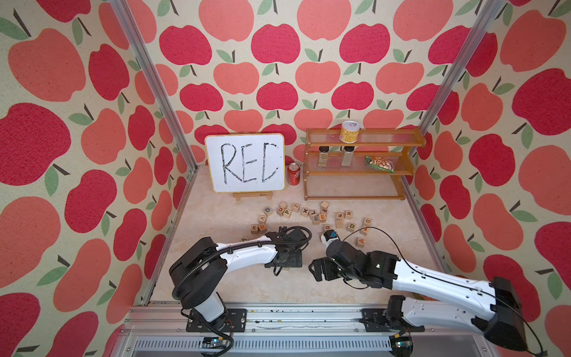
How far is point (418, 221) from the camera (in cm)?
103.2
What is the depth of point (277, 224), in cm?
99.5
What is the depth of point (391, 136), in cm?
113.2
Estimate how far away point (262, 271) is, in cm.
86.4
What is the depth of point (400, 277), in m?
0.50
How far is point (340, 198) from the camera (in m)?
1.06
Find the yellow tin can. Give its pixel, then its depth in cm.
(348, 135), 88.3 cm
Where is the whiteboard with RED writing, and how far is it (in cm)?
(241, 163), 99.2 cm
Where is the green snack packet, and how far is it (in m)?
(384, 164), 0.952 m
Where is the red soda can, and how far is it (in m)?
(293, 170), 1.066 m
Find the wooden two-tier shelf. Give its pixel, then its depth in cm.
(374, 167), 96.5 cm
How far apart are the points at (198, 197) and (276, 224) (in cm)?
43.6
